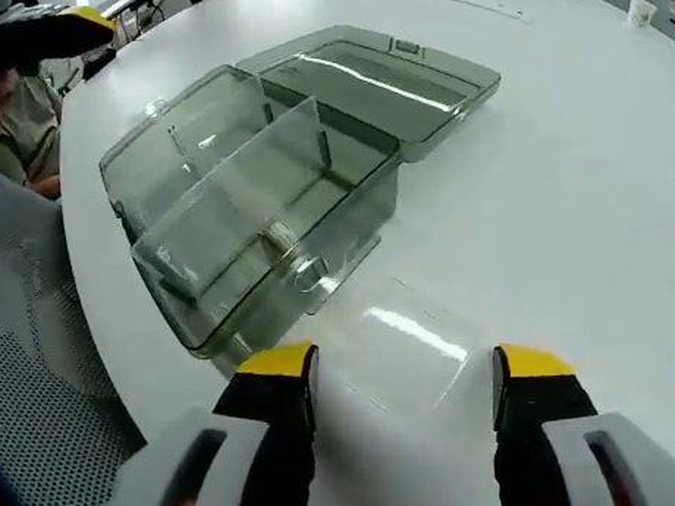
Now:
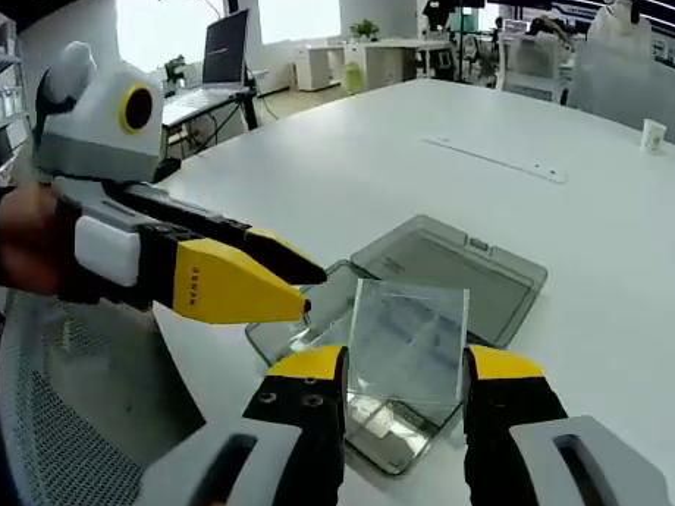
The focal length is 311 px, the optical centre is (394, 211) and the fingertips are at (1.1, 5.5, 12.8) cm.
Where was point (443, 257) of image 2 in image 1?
[363, 64]
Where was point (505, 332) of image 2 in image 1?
[435, 134]
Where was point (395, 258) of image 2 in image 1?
[300, 67]
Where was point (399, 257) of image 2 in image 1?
[305, 65]
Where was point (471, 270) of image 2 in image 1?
[398, 79]
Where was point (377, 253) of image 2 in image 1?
[279, 61]
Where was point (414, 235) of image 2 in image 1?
[334, 48]
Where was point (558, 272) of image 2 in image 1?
[518, 93]
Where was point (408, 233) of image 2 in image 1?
[325, 45]
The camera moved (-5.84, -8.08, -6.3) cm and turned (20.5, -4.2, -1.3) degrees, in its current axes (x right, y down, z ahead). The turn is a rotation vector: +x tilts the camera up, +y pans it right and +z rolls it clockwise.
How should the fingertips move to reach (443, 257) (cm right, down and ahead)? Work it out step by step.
Match in image 1: (363, 64)
Lens distortion: too large to triangulate
Estimated depth ≈ 32.6 cm
Right of the camera = (x - centre x) · depth / focal length = (443 - 394) · 32.6 / 311 = 5.1 cm
Down from the camera = (y - centre y) · depth / focal length = (257 - 211) · 32.6 / 311 = 4.8 cm
From the fingertips = (right, down, depth) - fingertips = (5.1, 4.8, 32.6) - (1.1, 5.5, 12.8) = (4.0, -0.7, 19.8) cm
Between the fingers? no
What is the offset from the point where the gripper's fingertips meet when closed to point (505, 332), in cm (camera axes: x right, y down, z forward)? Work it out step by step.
Match in image 1: (435, 134)
Lens distortion: too large to triangulate
Estimated depth ≈ 23.1 cm
Right of the camera ≈ 9.1 cm
Down from the camera ≈ 10.0 cm
From the fingertips = (right, down, depth) - fingertips = (9.1, 10.0, 23.1) - (1.1, 5.5, 12.8) = (8.0, 4.5, 10.3) cm
Between the fingers? no
